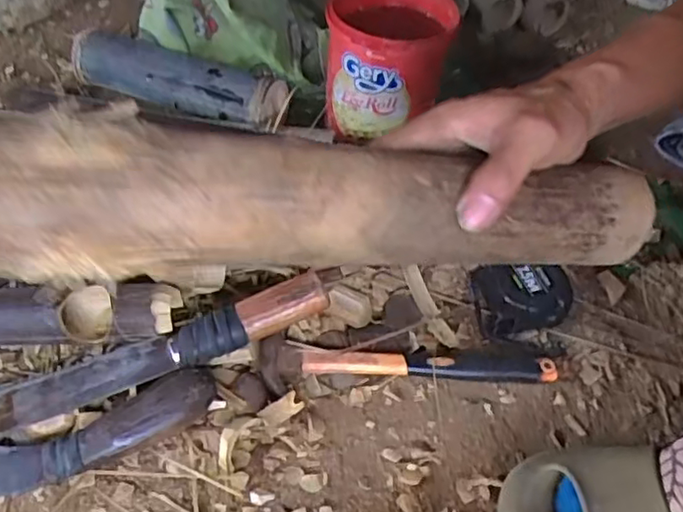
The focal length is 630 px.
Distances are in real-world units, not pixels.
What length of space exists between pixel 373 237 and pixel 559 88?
0.137 m

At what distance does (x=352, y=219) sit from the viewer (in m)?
0.306

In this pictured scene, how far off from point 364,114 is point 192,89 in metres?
0.207

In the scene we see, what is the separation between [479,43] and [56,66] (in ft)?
1.956

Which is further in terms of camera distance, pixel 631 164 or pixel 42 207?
pixel 631 164

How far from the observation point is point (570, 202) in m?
0.364

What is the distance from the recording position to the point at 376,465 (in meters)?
0.520

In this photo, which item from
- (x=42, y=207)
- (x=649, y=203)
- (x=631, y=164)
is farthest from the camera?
(x=631, y=164)

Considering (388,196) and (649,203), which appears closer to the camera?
(388,196)

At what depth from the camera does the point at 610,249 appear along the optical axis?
0.387 meters

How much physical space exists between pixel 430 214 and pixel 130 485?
34.7 cm

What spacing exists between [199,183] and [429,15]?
556mm

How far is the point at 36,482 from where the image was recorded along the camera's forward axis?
48.0 centimetres

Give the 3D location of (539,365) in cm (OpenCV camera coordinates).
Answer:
(17.5, 9.8, 56.4)

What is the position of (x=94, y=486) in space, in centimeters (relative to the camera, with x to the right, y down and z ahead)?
(-20.0, 18.6, 49.1)

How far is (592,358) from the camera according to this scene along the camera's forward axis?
595mm

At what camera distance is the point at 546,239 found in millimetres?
362

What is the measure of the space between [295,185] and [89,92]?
23.82 inches

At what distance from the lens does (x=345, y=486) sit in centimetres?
50.7

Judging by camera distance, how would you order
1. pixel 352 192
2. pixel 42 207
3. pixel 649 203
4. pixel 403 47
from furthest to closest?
1. pixel 403 47
2. pixel 649 203
3. pixel 352 192
4. pixel 42 207

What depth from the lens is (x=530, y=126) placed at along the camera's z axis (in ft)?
1.079

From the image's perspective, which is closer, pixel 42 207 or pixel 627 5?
pixel 42 207

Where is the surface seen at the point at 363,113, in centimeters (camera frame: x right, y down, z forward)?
(2.4, -16.3, 72.2)
